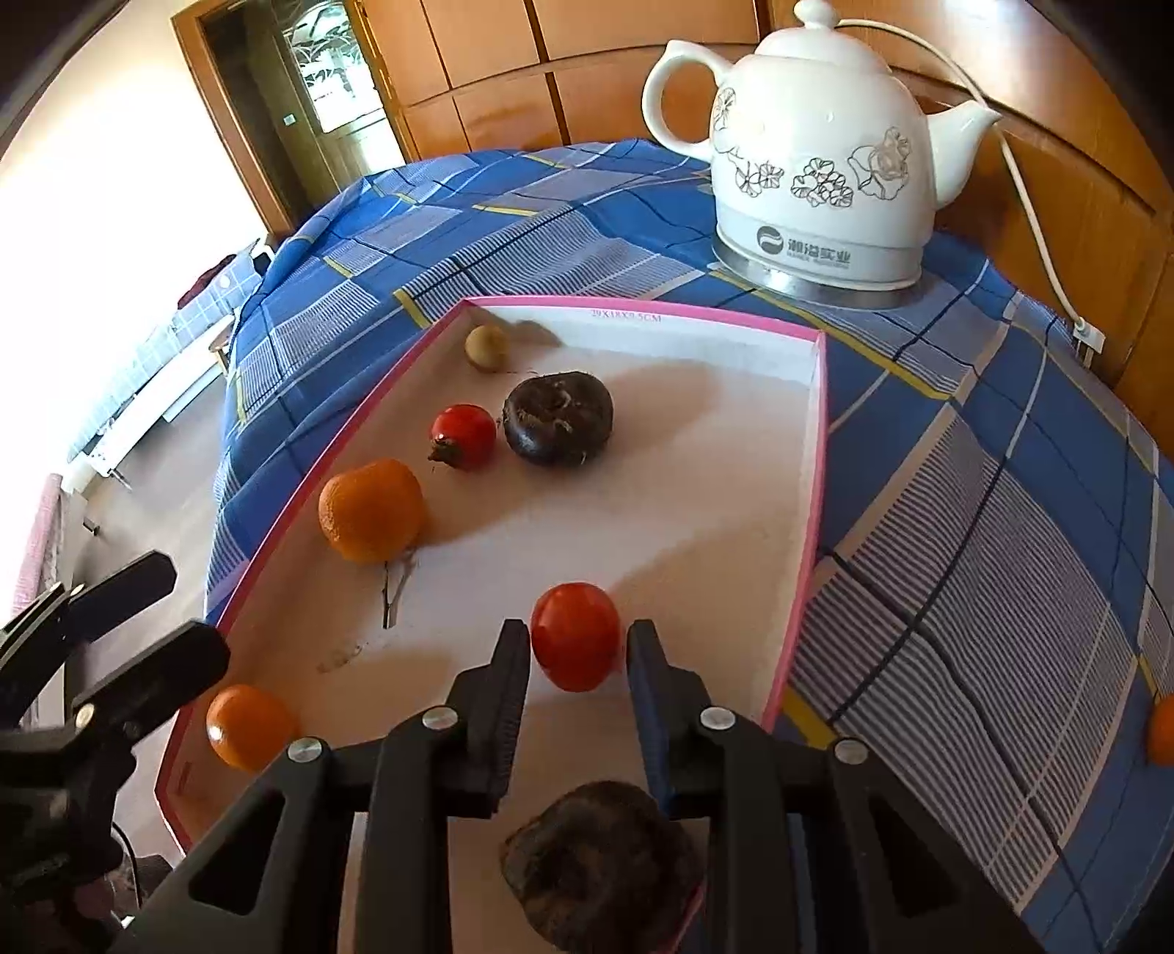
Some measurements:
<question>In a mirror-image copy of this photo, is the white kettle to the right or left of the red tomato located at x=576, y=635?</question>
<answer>left</answer>
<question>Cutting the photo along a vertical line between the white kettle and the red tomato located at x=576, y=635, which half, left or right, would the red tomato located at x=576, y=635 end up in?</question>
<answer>left</answer>
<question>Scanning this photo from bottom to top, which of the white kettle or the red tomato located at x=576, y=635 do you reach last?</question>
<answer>the white kettle</answer>
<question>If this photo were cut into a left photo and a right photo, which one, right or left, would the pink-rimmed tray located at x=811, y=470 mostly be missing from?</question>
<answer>left</answer>
